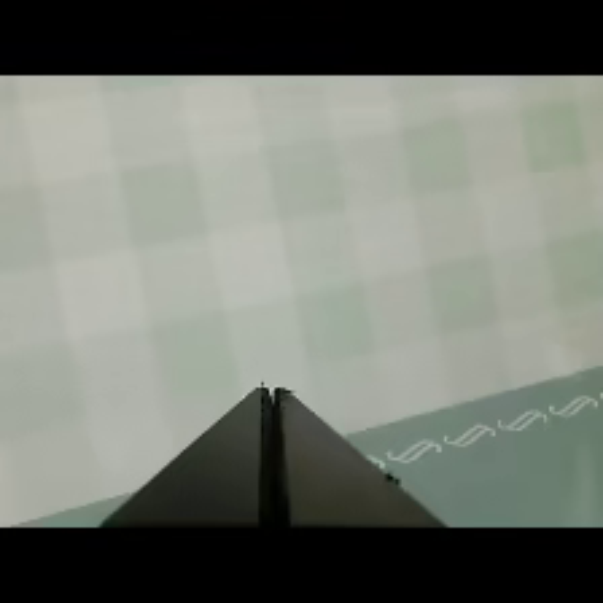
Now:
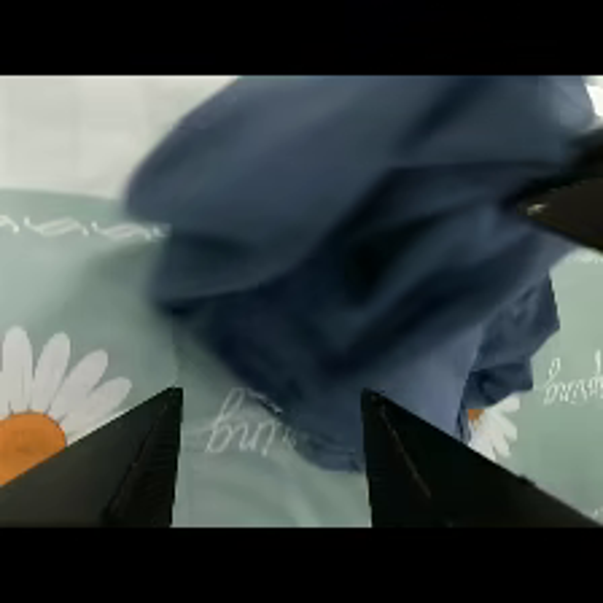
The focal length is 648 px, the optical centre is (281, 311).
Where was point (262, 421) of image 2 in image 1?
out of view
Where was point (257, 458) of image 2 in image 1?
out of view
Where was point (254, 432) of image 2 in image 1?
out of view
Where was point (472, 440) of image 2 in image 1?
out of view
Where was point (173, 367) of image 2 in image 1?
out of view
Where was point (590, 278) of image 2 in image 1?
out of view
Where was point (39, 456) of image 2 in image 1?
out of view
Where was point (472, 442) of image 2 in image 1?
out of view
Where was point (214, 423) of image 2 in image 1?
out of view
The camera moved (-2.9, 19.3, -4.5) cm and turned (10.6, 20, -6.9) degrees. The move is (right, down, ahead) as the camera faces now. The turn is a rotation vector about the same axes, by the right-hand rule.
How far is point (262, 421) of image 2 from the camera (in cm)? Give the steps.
Same point in image 1: out of view, so can't triangulate
Depth by eye ≈ 37.5 cm
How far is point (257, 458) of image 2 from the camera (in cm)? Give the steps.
Same point in image 1: out of view, so can't triangulate
Depth by eye ≈ 36.9 cm
